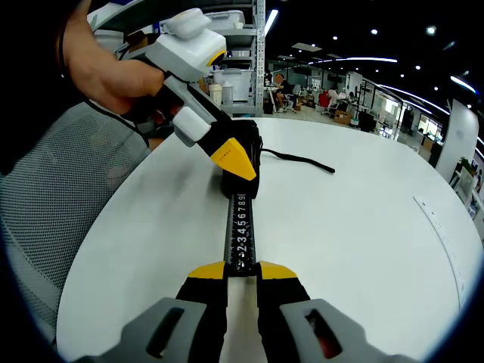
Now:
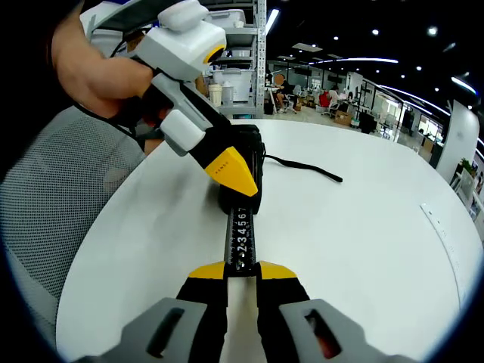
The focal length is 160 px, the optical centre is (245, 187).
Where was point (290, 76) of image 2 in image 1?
[290, 75]
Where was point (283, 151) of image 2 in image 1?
[280, 146]
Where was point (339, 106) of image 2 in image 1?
[339, 105]
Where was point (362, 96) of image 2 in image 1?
[362, 95]
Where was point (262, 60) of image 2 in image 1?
[261, 60]
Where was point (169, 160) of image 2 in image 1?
[174, 154]
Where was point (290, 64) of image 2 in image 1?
[289, 64]
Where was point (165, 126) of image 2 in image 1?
[177, 120]
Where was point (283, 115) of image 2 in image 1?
[282, 114]
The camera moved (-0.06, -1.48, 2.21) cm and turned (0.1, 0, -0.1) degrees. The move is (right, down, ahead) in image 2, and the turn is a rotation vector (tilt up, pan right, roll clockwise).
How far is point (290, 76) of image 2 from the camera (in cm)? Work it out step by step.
Match in image 1: (290, 75)
Lens distortion: too large to triangulate
Estimated depth ≈ 466.8 cm
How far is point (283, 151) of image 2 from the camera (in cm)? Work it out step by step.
Match in image 1: (280, 146)
Lens distortion: small
Corrected for the turn = (280, 146) rotated by (-0.1, 0, 0.1) degrees = (280, 146)
Disparity in y = 146 - 151 = -5 px, too small to triangulate
Estimated depth ≈ 30.6 cm
